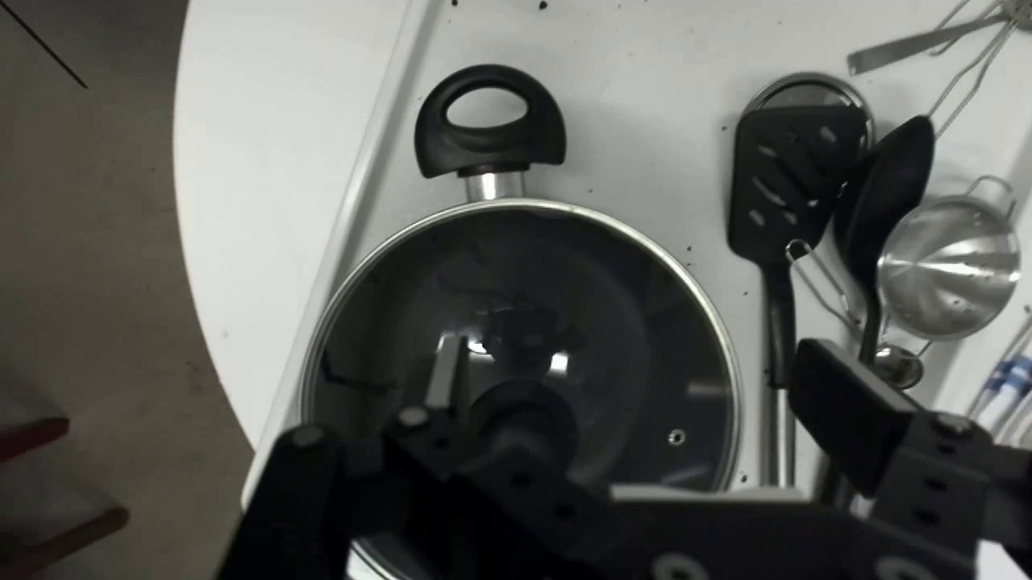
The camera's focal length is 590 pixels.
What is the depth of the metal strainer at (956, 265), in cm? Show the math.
Real size ~ 8.5 cm
Opposite edges: (927, 203), (985, 325)
Apparent size = sqrt((985 - 927)**2 + (325 - 203)**2) = 135 px
Distance from the camera = focal length * real size / apparent size = 590 * 8.5 / 135 = 37.1 cm
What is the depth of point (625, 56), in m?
0.412
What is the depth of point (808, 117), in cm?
38.4
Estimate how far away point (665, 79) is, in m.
0.414
